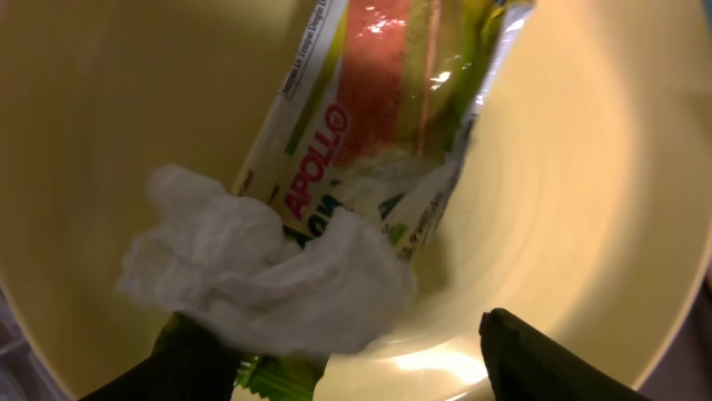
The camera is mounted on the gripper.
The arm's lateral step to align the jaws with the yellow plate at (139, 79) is 0.057 m to the left.
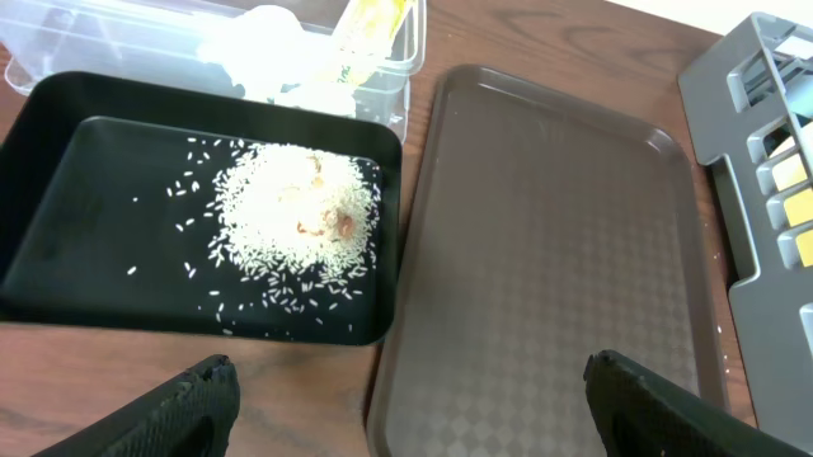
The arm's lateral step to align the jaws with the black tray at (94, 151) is 0.248 m to the left.
